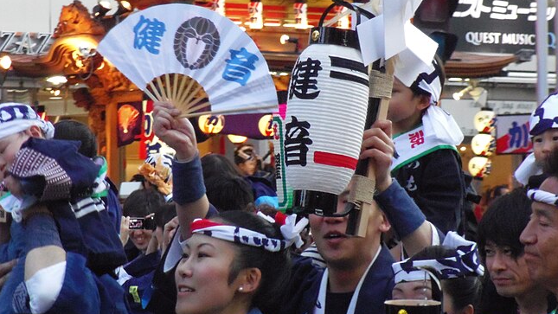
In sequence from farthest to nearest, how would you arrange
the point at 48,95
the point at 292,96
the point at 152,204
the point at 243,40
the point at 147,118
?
the point at 48,95
the point at 147,118
the point at 152,204
the point at 243,40
the point at 292,96

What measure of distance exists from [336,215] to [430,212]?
32.8 inches

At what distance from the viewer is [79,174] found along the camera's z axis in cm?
276

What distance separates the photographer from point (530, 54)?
20097 millimetres

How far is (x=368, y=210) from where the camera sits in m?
2.91

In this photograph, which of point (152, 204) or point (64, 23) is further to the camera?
point (64, 23)

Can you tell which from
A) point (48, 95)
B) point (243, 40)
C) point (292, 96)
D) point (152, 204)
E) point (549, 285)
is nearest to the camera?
point (549, 285)

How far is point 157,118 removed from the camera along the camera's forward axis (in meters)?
3.37

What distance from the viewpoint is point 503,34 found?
2046 cm

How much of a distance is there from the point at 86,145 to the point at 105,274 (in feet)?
3.59

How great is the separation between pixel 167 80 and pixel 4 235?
0.73m

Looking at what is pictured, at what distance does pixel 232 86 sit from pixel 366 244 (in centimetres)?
71

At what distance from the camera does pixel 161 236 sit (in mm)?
4586

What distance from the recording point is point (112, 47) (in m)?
3.50

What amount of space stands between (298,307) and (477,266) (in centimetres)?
69

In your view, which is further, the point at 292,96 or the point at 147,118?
the point at 147,118

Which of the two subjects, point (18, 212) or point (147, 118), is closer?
point (18, 212)

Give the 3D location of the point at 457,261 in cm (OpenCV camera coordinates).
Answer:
(51, 30, 292)

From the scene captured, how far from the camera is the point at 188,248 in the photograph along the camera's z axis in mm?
3269

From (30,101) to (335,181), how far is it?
1465 centimetres

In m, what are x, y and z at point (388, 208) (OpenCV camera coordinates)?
(0.33, 0.16, 3.04)

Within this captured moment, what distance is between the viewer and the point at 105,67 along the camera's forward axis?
13.8m

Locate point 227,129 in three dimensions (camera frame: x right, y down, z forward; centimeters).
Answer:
(-64, -35, 1273)
